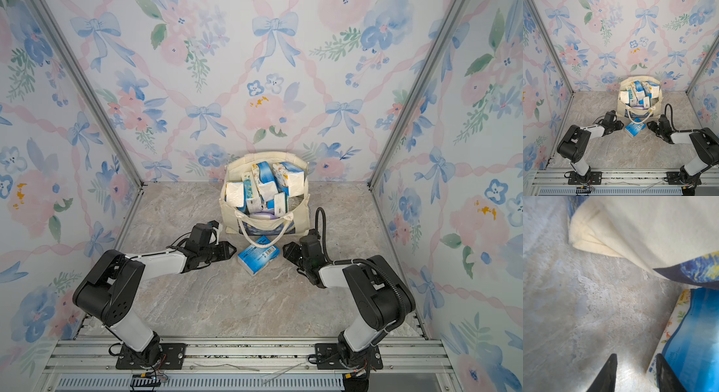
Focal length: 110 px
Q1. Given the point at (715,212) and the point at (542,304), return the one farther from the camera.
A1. The point at (542,304)

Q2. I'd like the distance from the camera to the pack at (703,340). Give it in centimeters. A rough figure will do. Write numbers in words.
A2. Ten centimetres

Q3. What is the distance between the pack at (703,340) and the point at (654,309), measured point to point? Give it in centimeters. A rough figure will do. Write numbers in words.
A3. Seven centimetres

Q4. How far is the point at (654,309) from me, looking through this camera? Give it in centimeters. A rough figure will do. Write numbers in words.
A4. Fifteen centimetres

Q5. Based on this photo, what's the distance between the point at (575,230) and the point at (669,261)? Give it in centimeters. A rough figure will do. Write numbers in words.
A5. Nine centimetres

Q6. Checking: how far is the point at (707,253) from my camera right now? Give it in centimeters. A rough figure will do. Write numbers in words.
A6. Six centimetres

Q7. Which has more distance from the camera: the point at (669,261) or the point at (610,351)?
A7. The point at (610,351)

